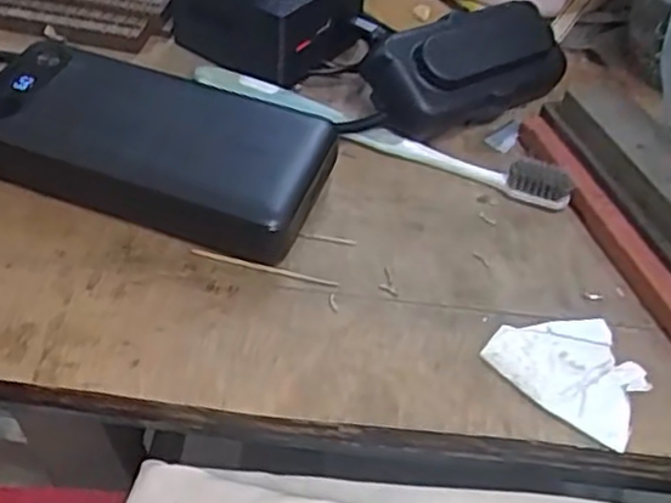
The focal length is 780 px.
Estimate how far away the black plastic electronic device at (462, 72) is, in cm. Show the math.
Opposite edges: (371, 99), (554, 37)
Real span: about 9.3 cm
Span in the image = sqrt((554 - 371)^2 + (99 - 37)^2) = 193 px
Distance from the camera = focal length * real span / span in the image = 780 * 9.3 / 193 = 37.6 cm
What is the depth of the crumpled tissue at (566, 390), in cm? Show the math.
Opposite edges: (485, 344), (627, 446)
Real span: about 6.2 cm
Span in the image = sqrt((627 - 485)^2 + (446 - 344)^2) = 175 px
Distance from the camera = focal length * real span / span in the image = 780 * 6.2 / 175 = 27.6 cm
